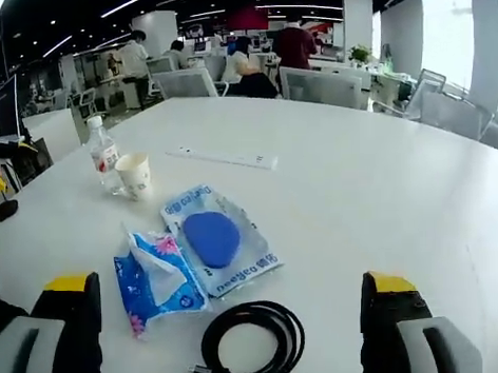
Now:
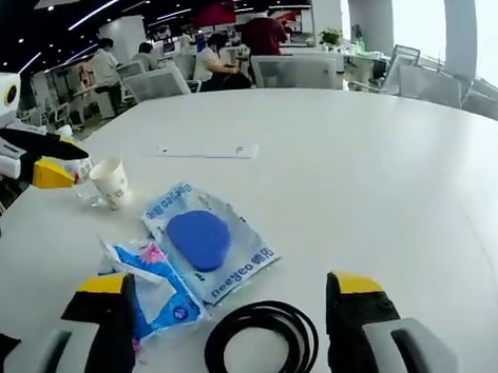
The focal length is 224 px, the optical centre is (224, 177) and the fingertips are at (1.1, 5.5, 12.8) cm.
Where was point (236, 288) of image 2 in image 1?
[240, 286]
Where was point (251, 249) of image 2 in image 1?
[258, 253]
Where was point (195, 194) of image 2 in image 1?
[213, 196]
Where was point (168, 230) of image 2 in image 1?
[184, 226]
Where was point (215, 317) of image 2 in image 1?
[217, 310]
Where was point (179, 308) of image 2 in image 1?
[186, 297]
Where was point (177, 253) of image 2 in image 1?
[190, 248]
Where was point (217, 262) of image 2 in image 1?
[226, 261]
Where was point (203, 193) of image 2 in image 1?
[220, 196]
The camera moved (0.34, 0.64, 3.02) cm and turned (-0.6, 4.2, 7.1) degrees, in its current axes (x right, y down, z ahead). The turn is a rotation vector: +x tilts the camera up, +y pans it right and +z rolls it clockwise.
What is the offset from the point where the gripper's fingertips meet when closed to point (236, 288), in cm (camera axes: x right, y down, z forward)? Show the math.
Same point in image 1: (240, 286)
Lens distortion: too large to triangulate
Depth by eye ≈ 23.1 cm
Right of the camera ≈ 1.4 cm
Down from the camera ≈ 12.5 cm
From the fingertips = (right, down, depth) − fingertips = (1.4, 12.5, 23.1) − (1.1, 5.5, 12.8) = (0.3, 7.0, 10.3) cm
Between the fingers? no
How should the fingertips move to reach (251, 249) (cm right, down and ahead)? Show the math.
Same point in image 1: (258, 253)
Lens distortion: small
Corrected for the turn = (258, 253) rotated by (0.6, -4.2, -7.1) degrees = (250, 246)
Shift in y = 246 − 249 = -3 px, too small to triangulate
Depth by eye ≈ 27.1 cm
Right of the camera ≈ 3.4 cm
Down from the camera ≈ 9.0 cm
From the fingertips = (right, down, depth) − fingertips = (3.4, 9.0, 27.1) − (1.1, 5.5, 12.8) = (2.3, 3.5, 14.3) cm
Between the fingers? no
